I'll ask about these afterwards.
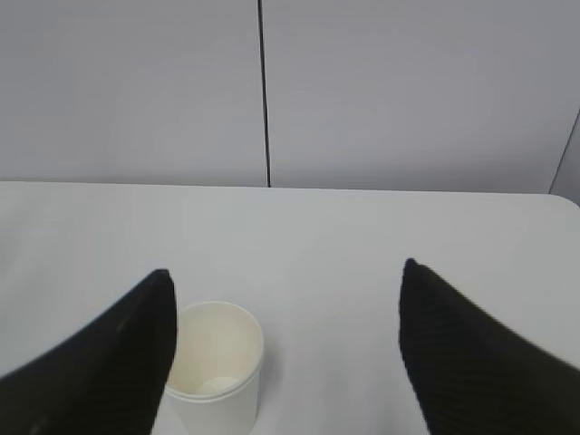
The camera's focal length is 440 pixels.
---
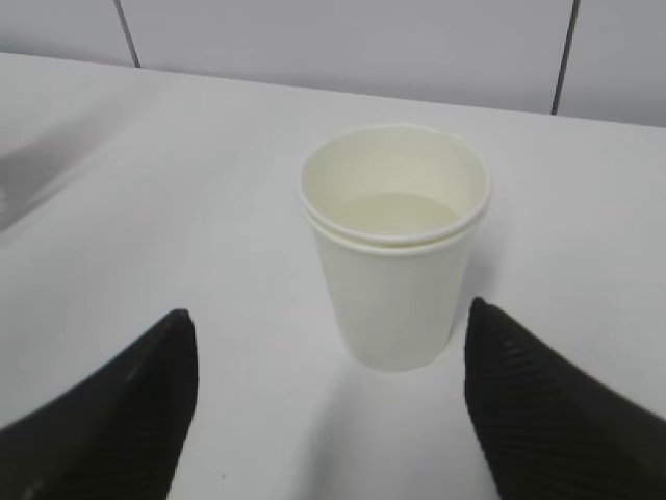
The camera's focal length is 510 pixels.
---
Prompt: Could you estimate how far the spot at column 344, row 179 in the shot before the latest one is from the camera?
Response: ~61.8 cm

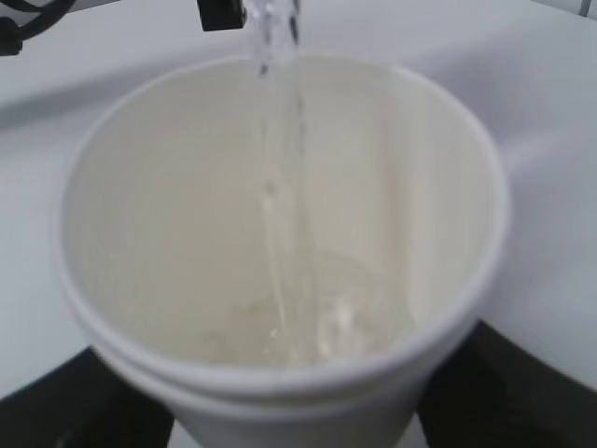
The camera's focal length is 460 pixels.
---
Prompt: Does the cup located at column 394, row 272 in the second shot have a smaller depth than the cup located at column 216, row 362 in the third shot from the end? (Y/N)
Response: Y

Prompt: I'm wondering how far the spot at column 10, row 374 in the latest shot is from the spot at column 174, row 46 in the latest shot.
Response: ~33.4 cm

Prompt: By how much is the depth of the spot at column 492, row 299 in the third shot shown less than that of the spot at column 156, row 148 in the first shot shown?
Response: 39.9 cm

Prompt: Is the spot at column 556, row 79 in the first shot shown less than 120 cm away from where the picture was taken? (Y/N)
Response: Y

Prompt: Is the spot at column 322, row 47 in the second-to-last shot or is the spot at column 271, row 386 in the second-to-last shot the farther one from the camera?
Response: the spot at column 322, row 47 in the second-to-last shot

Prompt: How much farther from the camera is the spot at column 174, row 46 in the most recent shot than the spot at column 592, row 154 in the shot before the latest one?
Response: 9.1 cm

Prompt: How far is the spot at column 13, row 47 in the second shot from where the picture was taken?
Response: ~58.0 cm

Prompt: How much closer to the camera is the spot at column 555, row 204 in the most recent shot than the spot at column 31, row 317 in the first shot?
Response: 19.6 cm

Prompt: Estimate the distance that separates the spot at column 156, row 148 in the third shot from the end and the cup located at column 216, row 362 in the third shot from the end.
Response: ~32.9 cm

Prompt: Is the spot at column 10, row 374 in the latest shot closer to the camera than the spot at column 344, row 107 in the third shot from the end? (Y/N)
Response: Y

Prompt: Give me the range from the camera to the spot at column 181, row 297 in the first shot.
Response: ~43.8 cm

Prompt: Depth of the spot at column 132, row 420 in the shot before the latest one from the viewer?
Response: ~8.2 cm

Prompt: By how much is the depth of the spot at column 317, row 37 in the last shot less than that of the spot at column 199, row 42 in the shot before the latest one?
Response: 6.5 cm

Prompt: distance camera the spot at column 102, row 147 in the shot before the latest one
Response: ~41.4 cm

